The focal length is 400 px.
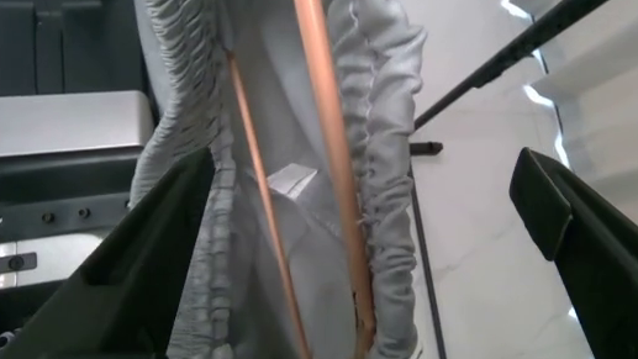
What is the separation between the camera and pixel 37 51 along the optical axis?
34.7 centimetres

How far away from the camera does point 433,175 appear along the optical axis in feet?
4.277

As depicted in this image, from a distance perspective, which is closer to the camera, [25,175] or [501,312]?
[25,175]

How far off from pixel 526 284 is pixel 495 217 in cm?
23.8

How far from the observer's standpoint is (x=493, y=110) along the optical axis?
1441 millimetres

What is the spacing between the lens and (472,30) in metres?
1.511

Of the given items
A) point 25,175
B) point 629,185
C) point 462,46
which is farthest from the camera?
point 462,46

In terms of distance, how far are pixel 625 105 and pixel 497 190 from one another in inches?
19.12

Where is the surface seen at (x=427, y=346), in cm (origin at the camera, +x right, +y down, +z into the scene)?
(31.3, 47.9, 115.3)

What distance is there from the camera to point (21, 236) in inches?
13.12

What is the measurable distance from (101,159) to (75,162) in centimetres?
1.9

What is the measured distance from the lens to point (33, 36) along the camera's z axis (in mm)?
348

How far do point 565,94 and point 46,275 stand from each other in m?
1.637

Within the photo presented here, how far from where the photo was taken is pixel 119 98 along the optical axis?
0.347m

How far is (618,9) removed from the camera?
48.77 inches

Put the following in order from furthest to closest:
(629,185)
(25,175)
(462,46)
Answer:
(462,46) → (629,185) → (25,175)

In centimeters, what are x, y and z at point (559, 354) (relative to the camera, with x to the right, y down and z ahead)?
(78.2, 56.9, 127.8)

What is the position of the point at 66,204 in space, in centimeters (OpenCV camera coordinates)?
(-21.4, 2.1, 34.8)

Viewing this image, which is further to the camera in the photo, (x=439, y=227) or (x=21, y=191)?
(x=439, y=227)

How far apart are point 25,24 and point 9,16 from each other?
0.013m

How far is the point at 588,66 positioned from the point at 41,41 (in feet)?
5.020

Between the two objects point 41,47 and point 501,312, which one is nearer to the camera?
point 41,47

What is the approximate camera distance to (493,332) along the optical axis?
123.0 centimetres
